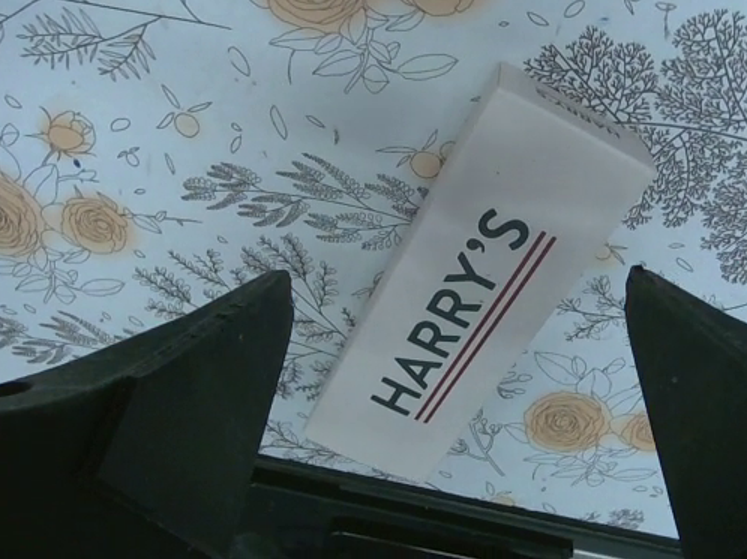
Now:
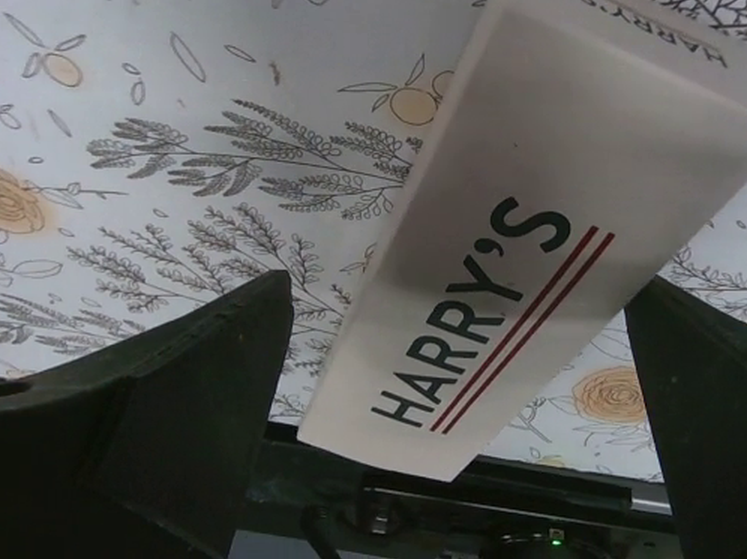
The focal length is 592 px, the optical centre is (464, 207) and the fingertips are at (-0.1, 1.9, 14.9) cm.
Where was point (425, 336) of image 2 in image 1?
[423, 321]
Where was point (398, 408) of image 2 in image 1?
[392, 395]
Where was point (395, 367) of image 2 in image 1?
[396, 353]
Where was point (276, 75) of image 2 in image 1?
[336, 137]
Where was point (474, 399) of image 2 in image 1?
[453, 383]
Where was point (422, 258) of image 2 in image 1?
[429, 254]
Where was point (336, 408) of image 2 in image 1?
[342, 397]
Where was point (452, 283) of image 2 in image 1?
[448, 274]
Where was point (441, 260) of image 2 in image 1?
[443, 256]
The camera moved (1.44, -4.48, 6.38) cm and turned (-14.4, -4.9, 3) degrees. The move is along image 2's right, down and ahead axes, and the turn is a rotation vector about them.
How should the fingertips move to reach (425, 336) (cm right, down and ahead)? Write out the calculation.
Match in image 1: (423, 321)
Lens distortion: small
Corrected for the turn = (423, 321) rotated by (14.4, 4.9, -3) degrees = (476, 171)
Disparity in y = 171 − 336 = -165 px
Pixels from centre = 171 − 207 = -36 px
Depth = (focal length × move down − pixels from centre × move ahead) / disparity = (592 × (-4.48) − (-36) × 6.38) / (-165) = (-2652.16 − (-229.68)) / (-165) = -2422.48 / (-165) = 14.7 cm
Right of the camera = (x − centre x) × depth / focal length = (425 − 464) × 14.7 / 592 = -1.0 cm
Down from the camera = (y − centre y) × depth / focal length = (336 − 207) × 14.7 / 592 = 3.2 cm
Offset = (right, down, depth) − fingertips = (-1.0, 3.2, 14.7) − (-0.1, 1.9, 14.9) = (-0.9, 1.3, -0.2) cm
If I closed now, would that point be between the fingertips? yes
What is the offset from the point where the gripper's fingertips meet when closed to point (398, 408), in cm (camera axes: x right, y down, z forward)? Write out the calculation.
Match in image 1: (392, 395)
Lens distortion: small
Corrected for the turn = (392, 395) rotated by (14.4, 4.9, -3) degrees = (451, 242)
Disparity in y = 242 − 408 = -166 px
Pixels from centre = 242 − 207 = 35 px
Depth = (focal length × move down − pixels from centre × move ahead) / disparity = (592 × (-4.48) − 35 × 6.38) / (-166) = (-2652.16 − 223.3) / (-166) = -2875.46 / (-166) = 17.3 cm
Right of the camera = (x − centre x) × depth / focal length = (398 − 464) × 17.3 / 592 = -1.9 cm
Down from the camera = (y − centre y) × depth / focal length = (408 − 207) × 17.3 / 592 = 5.9 cm
Offset = (right, down, depth) − fingertips = (-1.9, 5.9, 17.3) − (-0.1, 1.9, 14.9) = (-1.8, 4.0, 2.4) cm
If I closed now, would that point be between the fingertips? no
